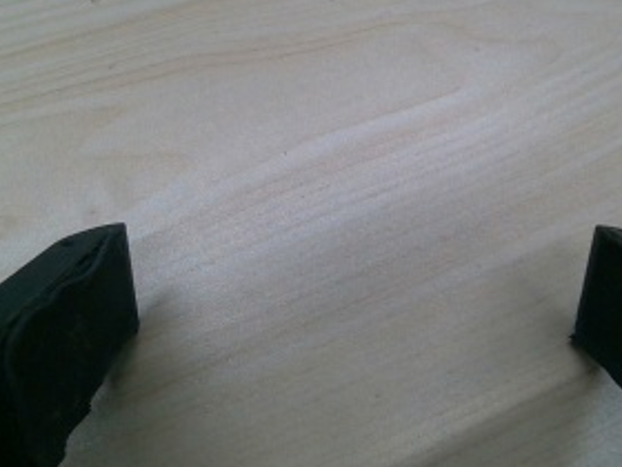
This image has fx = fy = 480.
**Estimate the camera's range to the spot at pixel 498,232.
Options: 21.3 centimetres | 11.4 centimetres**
11.4 centimetres

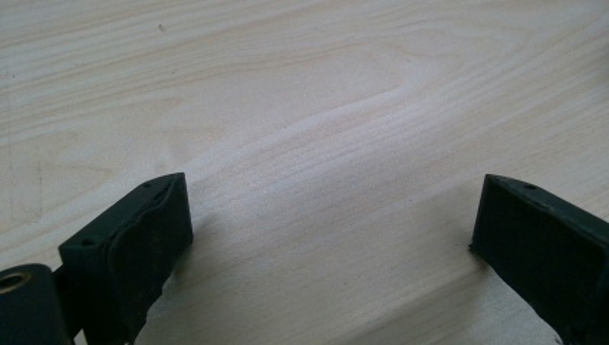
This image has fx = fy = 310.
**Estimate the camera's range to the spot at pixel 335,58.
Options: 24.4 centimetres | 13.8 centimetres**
13.8 centimetres

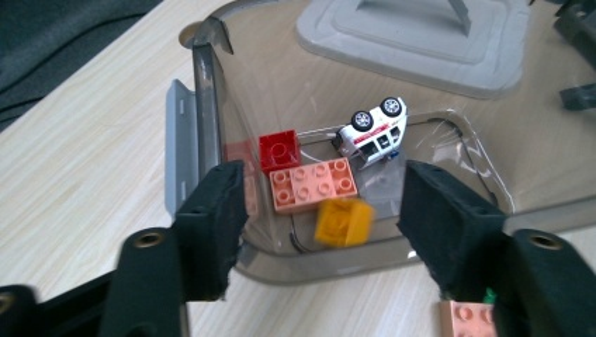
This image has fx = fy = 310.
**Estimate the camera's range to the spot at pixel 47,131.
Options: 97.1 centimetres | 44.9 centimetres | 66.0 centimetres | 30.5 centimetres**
30.5 centimetres

